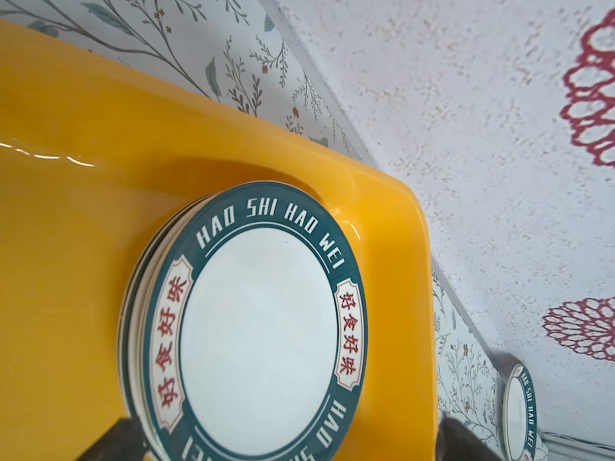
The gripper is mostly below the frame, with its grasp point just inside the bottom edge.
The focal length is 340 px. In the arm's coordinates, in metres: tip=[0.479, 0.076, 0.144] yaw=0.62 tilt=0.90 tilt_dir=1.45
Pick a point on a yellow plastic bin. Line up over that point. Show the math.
Yellow plastic bin: pixel (17, 157)
Spot straight below the gripper: (160, 381)
Error right in the picture ~ -0.059 m
Error up in the picture ~ 0.101 m
Picture right, in the arm's axes = (cos(yaw), sin(yaw)) = (cos(0.62), sin(0.62)) = (0.814, 0.581)
Picture up, in the arm's axes = (-sin(yaw), cos(yaw)) = (-0.581, 0.814)
Move = error right * picture right + error up * picture up = -0.059 * (0.814, 0.581) + 0.101 * (-0.581, 0.814) = (-0.107, 0.048) m
Target = tip + move = (0.479, 0.076) + (-0.107, 0.048) = (0.372, 0.124) m
Length of the move = sqrt((-0.107)**2 + 0.048**2) = 0.117 m
Lined up to begin with (within 0.02 m)? 0.117 >= 0.02, so no
